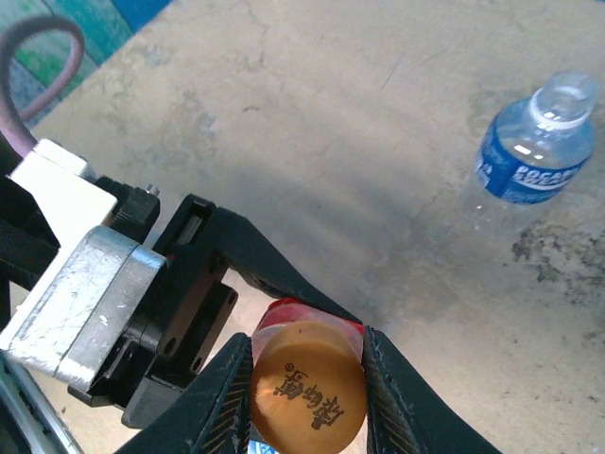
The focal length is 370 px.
Guess how far pixel column 293, row 202 is from the lens.
About 39.0 cm.
Give the depth of the small orange-brown round plastic cap at column 307, row 390 relative to the camera.
About 8.7 cm.
Report the depth value at pixel column 139, row 403.
About 15.0 cm.
What's the depth to pixel column 141, row 175?
About 44.3 cm.
